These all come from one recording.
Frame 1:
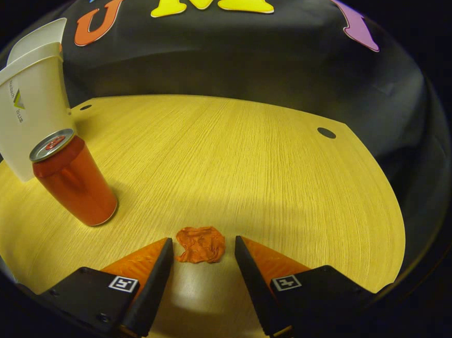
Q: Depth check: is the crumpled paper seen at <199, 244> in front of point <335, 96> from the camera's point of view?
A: yes
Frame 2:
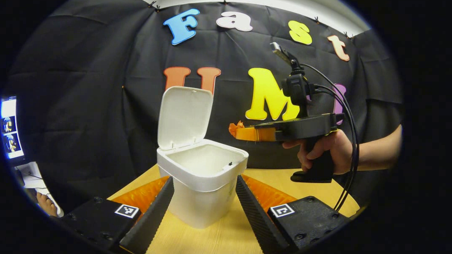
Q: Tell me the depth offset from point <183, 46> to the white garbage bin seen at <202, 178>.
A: -15.7 inches
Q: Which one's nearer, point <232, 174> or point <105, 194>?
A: point <232, 174>
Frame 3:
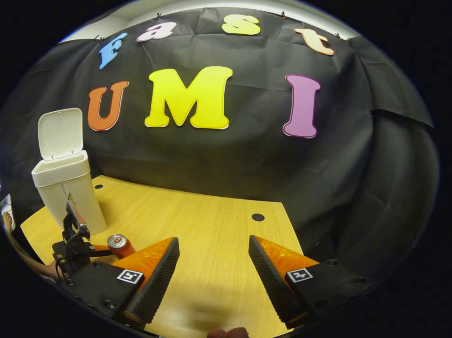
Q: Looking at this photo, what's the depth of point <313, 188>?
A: 25.2 inches
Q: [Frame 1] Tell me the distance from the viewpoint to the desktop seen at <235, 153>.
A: 10.6 inches
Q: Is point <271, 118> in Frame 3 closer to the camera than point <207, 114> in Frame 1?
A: no
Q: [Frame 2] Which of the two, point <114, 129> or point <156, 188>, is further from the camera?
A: point <114, 129>
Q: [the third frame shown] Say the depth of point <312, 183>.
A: 24.9 inches
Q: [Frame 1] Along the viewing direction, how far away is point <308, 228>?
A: 6.8 inches
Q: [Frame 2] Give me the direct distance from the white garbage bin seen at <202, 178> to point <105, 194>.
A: 33.2 inches
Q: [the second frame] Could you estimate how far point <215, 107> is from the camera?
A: 26.7 inches
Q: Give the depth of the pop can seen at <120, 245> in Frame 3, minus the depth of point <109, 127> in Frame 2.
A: -12.5 inches
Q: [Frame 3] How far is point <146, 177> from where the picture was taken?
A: 26.6 inches
